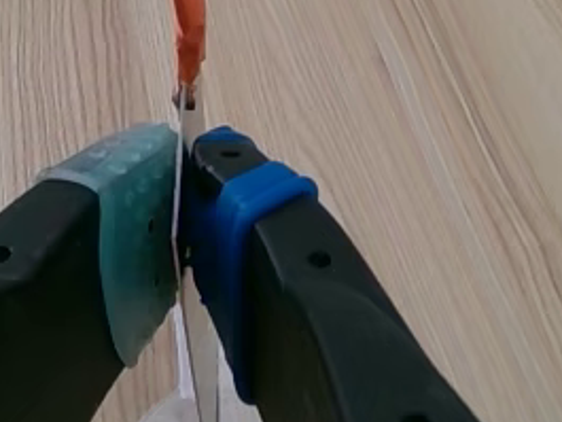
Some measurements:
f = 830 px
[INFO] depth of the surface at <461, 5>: 0.517 m.
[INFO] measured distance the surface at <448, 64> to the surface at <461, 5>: 0.051 m.
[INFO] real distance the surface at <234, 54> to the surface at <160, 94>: 0.054 m.
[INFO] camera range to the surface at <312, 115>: 0.475 m.
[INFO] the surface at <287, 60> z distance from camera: 0.495 m.
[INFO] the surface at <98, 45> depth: 0.499 m.
